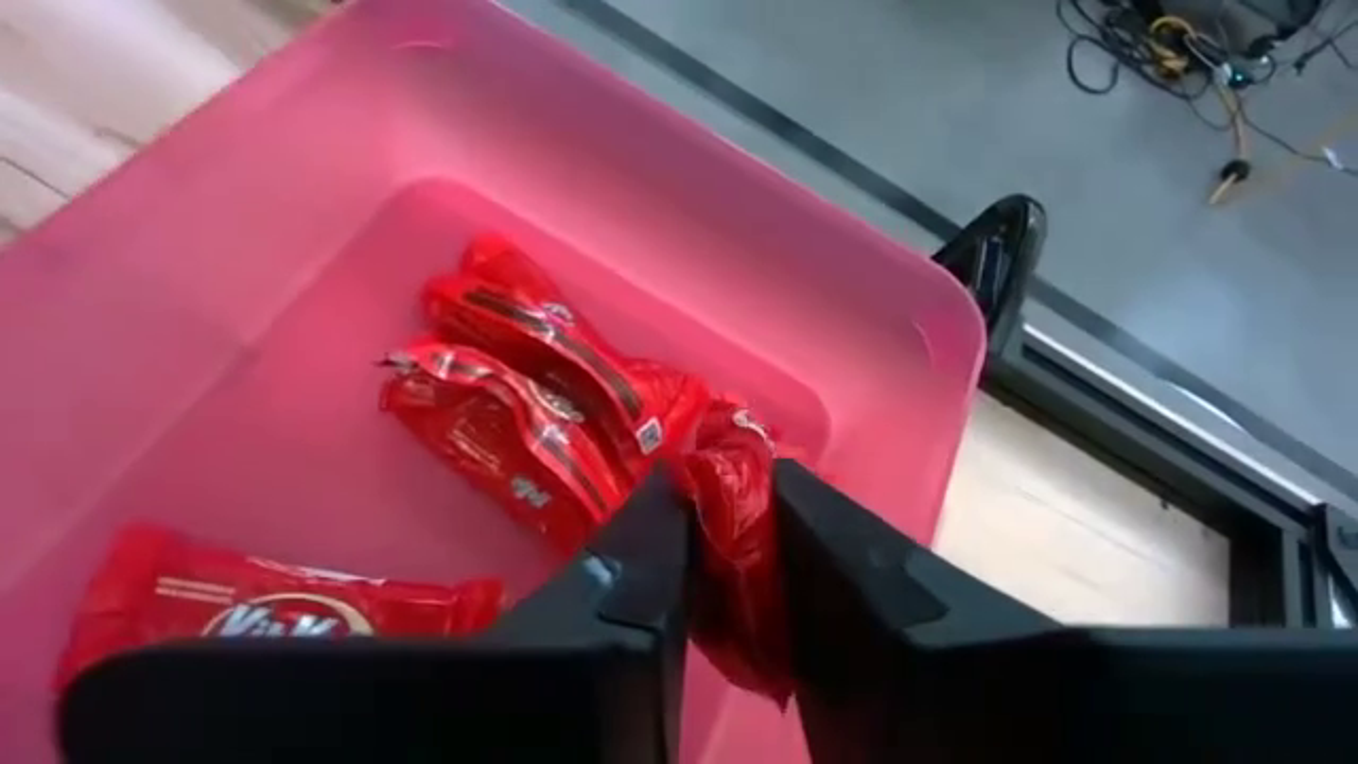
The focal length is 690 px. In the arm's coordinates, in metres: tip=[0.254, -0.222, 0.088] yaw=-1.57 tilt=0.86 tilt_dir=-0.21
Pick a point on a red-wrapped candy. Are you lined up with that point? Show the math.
Red-wrapped candy: pixel (730, 529)
Where the gripper would land if it went straight down: (630, 593)
Gap right in the picture ~ -0.008 m (as if seen from straight overhead; perspective puts the point's pixel right of the landing spot)
Gap up in the picture ~ -0.010 m (as if seen from straight overhead; perspective puts the point's pixel above the landing spot)
Picture right, in the arm's axes = (cos(yaw), sin(yaw)) = (cos(-1.57), sin(-1.57)) = (0.001, -1.000)
Picture up, in the arm's axes = (-sin(yaw), cos(yaw)) = (1.000, 0.001)
Move = gap right * picture right + gap up * picture up = -0.008 * (0.001, -1.000) + (-0.010) * (1.000, 0.001) = (-0.010, 0.008) m
New position = tip + move = (0.254, -0.222) + (-0.010, 0.008) = (0.244, -0.214) m
Length of the move = sqrt((-0.010)**2 + 0.008**2) = 0.013 m
Lined up (within 0.02 m)? 0.013 < 0.02, so yes
